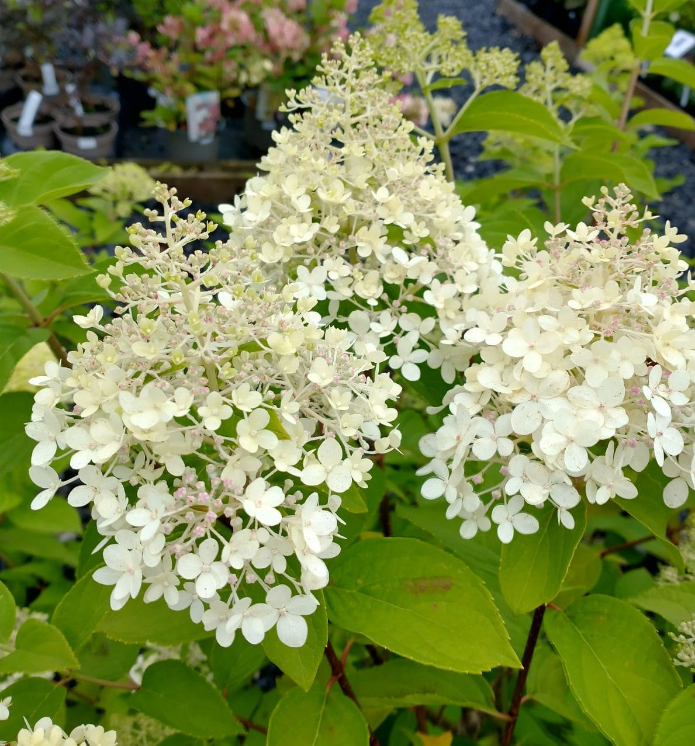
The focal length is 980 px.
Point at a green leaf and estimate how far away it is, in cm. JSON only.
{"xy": [418, 605], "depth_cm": 40.0}
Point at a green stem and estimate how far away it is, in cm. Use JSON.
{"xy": [438, 126], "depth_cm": 57.5}
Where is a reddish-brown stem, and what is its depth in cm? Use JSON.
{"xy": [625, 545], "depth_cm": 58.6}
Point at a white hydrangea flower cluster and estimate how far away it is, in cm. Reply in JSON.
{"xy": [209, 432], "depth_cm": 38.1}
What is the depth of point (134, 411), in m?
0.365
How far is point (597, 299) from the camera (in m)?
0.400
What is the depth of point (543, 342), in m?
0.396
